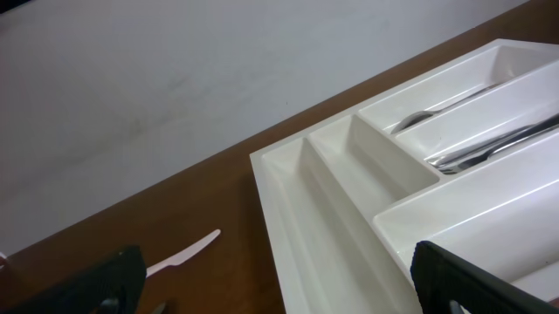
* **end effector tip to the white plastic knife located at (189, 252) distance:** 335 mm
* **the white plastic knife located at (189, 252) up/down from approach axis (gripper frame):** 217 mm down
